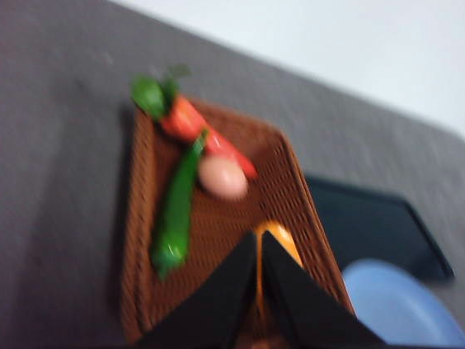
[INFO] depth to the tan egg seen at 221,176: 39.9 centimeters
[INFO] the light-blue plate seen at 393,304 sideways distance from gripper: 16.2 centimeters right
[INFO] claw alignment to the green pepper seen at 169,246: 7.5 centimeters left and 10.9 centimeters down
[INFO] side offset from the jaws to the brown wicker basket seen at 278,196: 2.1 centimeters right
[INFO] Wrist-cam up/down from the gripper's centerline toward the light-blue plate: down
[INFO] the tan egg seen at 221,176 side relative to gripper (left/right): left
